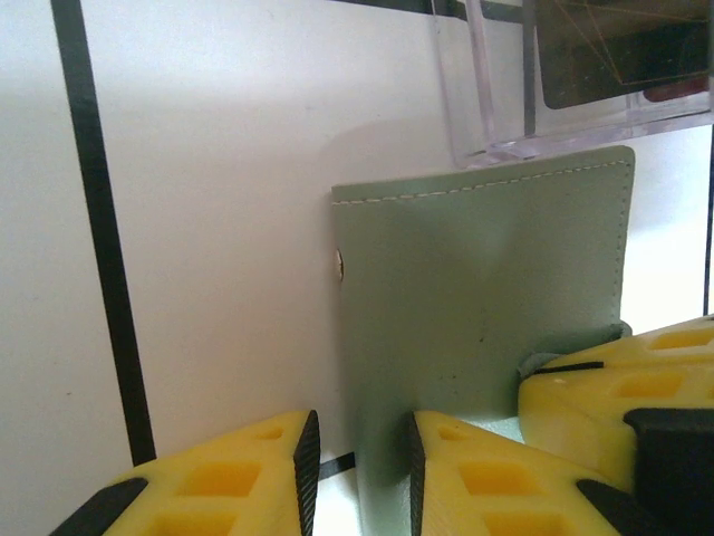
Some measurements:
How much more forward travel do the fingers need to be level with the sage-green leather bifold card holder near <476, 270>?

The sage-green leather bifold card holder near <476, 270> lies ahead of the gripper tips, along the gripper axis, by 1.3 centimeters.

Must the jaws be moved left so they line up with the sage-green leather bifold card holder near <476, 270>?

no

